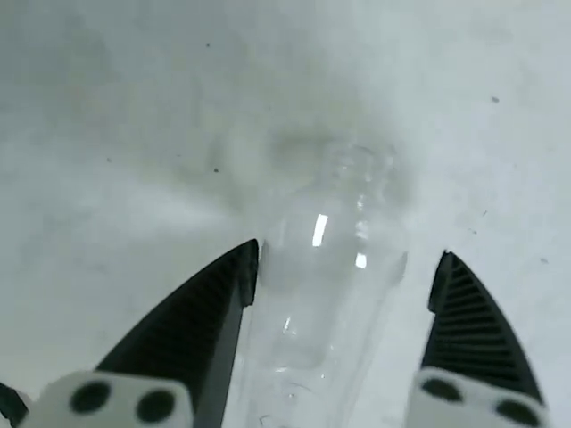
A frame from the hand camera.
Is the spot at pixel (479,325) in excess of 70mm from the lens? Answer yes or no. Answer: Yes
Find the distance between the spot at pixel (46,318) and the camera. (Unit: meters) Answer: That's 0.158m.
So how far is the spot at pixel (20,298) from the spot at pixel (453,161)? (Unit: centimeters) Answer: Somewhere around 16.5cm.
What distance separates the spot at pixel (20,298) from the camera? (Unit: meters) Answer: That's 0.154m.
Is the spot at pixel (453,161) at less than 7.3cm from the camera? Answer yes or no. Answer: No
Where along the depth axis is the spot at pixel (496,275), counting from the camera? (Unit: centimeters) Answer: Its depth is about 14.5cm.
